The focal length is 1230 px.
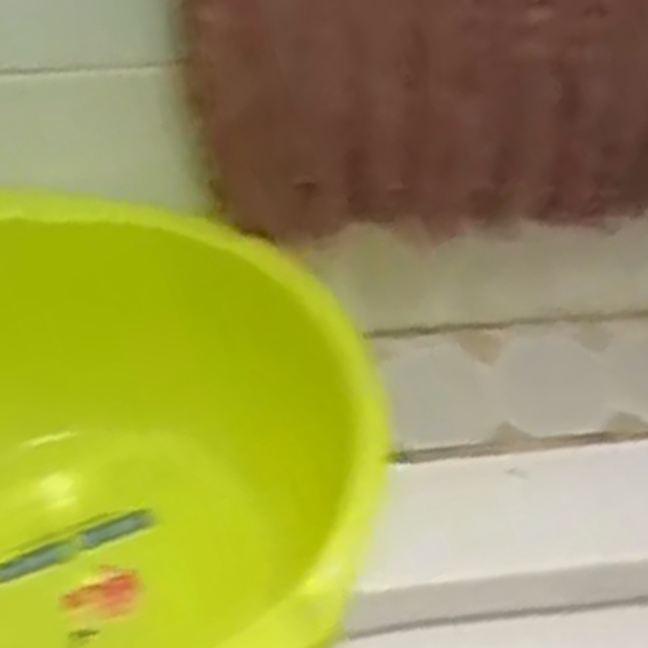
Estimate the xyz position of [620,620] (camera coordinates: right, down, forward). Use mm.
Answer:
(233, 233, 956)

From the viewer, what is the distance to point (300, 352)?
83.4 centimetres

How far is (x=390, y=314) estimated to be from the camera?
98.4 cm

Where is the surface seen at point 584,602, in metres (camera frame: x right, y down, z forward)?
(0.204, 0.218, 0.954)

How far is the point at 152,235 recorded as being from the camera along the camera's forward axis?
828mm

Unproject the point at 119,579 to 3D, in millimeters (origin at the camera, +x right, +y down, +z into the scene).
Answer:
(-143, 180, 872)

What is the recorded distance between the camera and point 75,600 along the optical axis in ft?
2.825

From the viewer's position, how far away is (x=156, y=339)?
85.1 cm

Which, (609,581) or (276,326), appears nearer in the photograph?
(276,326)

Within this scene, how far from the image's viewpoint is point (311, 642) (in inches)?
26.30

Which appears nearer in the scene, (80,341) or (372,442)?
(372,442)

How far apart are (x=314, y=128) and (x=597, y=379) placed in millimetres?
370

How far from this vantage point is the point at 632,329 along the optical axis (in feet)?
3.334

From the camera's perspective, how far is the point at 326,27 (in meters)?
0.723

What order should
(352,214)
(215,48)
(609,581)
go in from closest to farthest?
1. (215,48)
2. (352,214)
3. (609,581)

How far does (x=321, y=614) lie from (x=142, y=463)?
0.814 ft

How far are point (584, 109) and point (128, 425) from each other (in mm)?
384

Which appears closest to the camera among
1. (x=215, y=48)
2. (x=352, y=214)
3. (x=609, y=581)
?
(x=215, y=48)

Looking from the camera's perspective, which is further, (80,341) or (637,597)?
(637,597)

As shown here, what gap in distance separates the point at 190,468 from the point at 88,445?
0.074 m

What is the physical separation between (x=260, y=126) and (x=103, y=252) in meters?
0.143

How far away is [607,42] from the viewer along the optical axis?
77.2 centimetres

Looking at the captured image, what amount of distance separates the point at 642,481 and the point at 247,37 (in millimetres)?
486
